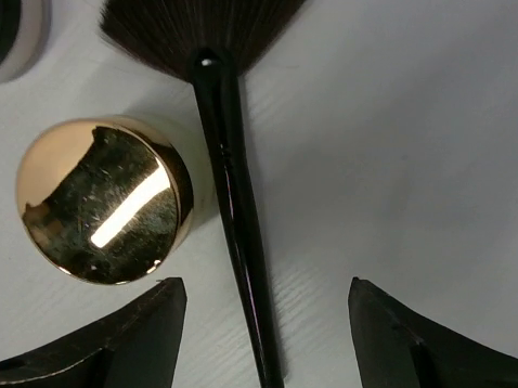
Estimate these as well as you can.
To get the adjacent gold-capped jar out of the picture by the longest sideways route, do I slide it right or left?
right
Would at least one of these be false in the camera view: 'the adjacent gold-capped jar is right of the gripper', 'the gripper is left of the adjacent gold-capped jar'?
yes
